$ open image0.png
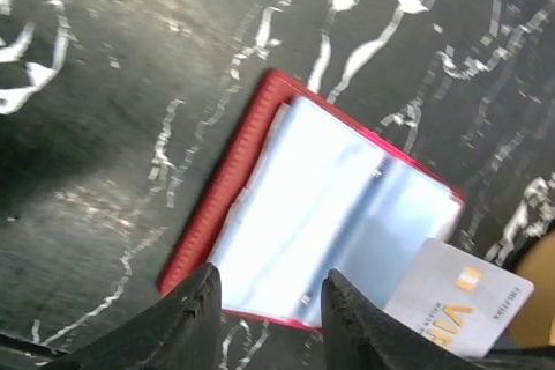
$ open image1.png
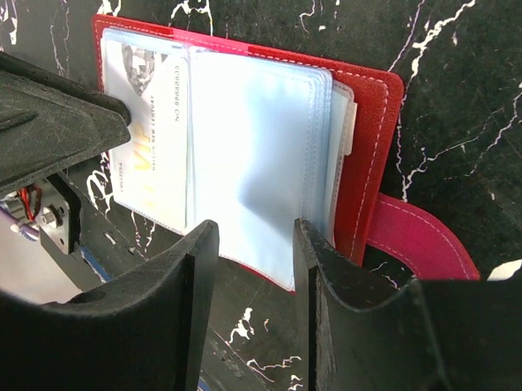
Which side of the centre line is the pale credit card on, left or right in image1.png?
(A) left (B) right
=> (A) left
